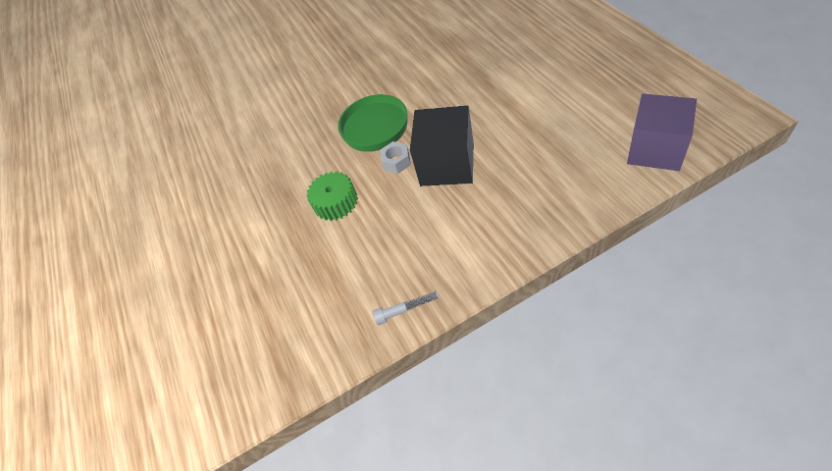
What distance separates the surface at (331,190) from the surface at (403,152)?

7.6 cm

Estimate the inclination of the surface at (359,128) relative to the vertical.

90°

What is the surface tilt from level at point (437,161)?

90°

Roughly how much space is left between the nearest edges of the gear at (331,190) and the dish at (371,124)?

4.1 cm

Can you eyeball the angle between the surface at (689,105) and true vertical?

90°

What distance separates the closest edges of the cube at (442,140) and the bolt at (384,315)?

11.0 cm

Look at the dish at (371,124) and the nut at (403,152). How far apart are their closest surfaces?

0.8 cm

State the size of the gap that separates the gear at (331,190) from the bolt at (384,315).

10.4 cm

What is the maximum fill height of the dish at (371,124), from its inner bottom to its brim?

0.8 cm

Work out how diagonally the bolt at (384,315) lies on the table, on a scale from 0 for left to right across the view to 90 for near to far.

18°

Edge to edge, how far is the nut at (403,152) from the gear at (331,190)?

3.4 cm

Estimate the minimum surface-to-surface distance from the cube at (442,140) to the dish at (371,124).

2.7 cm

